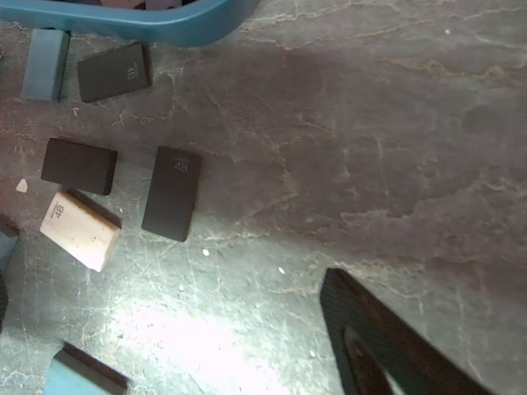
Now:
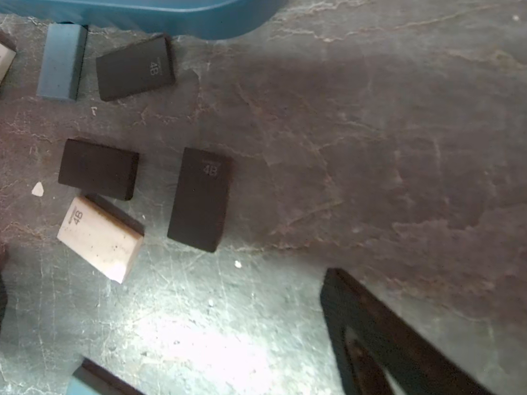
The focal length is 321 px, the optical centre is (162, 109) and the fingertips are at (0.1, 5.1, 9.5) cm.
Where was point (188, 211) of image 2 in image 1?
[161, 204]
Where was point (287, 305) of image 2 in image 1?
[249, 288]
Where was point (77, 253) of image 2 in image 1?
[58, 245]
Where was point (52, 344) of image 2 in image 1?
[34, 330]
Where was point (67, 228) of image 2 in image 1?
[49, 222]
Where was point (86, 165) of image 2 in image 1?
[68, 163]
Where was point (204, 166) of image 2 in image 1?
[175, 163]
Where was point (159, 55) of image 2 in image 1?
[136, 60]
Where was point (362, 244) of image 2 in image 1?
[314, 232]
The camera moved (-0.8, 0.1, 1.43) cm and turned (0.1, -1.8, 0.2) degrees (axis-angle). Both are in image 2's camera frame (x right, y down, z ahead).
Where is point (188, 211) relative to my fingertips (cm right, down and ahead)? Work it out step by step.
Match in image 1: (161, 204)
Lens distortion: small
Without the rotation = (161, 204) rotated by (-0.1, 1.8, -0.2) degrees = (171, 205)
Shift in x = 171 - 188 = -17 px
Pixels from centre = 171 - 162 = 9 px
Depth = (focal length * move right - pixels from centre * move ahead) / shift = (321 * (-0.8) - 9 * 1.43) / (-17) = (-256.8 - 12.87) / (-17) = -269.67 / (-17) = 15.9 cm
Right of the camera ≈ 1.3 cm
Down from the camera ≈ 4.7 cm
Offset = (right, down, depth) - fingertips = (1.3, 4.7, 15.9) - (0.1, 5.1, 9.5) = (1.2, -0.4, 6.4) cm
Between the fingers? no
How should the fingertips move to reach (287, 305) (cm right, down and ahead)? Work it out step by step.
Match in image 1: (249, 288)
Lens distortion: small
Without the rotation = (249, 288) rotated by (-0.1, 1.8, -0.2) degrees = (261, 290)
Shift in x = 261 - 287 = -26 px
Pixels from centre = 261 - 162 = 99 px
Depth = (focal length * move right - pixels from centre * move ahead) / shift = (321 * (-0.8) - 99 * 1.43) / (-26) = (-256.8 - 141.57) / (-26) = -398.37 / (-26) = 15.3 cm
Right of the camera ≈ 6.0 cm
Down from the camera ≈ 8.7 cm
Offset = (right, down, depth) - fingertips = (6.0, 8.7, 15.3) - (0.1, 5.1, 9.5) = (5.9, 3.6, 5.8) cm
Between the fingers? no
